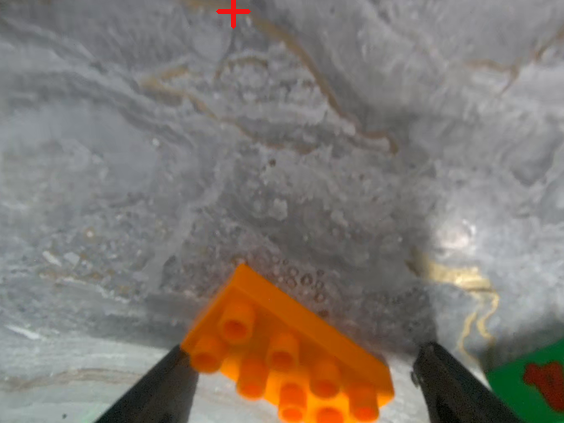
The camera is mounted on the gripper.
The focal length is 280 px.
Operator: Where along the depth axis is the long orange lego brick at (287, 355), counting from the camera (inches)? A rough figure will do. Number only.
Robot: 3
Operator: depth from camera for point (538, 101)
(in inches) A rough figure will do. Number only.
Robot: 2
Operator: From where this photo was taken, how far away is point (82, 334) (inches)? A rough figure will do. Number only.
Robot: 4
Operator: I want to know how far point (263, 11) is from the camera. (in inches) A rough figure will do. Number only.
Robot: 2
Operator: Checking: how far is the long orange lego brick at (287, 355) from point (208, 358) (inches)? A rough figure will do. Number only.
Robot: 1
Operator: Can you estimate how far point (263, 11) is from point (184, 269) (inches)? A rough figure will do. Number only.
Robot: 3
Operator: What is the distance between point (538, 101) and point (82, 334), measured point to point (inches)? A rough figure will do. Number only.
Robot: 6
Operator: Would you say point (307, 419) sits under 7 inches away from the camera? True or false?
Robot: True
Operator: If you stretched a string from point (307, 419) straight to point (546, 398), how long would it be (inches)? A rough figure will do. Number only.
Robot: 3
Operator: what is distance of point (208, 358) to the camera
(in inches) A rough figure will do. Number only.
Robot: 3
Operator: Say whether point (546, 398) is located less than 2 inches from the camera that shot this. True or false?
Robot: False
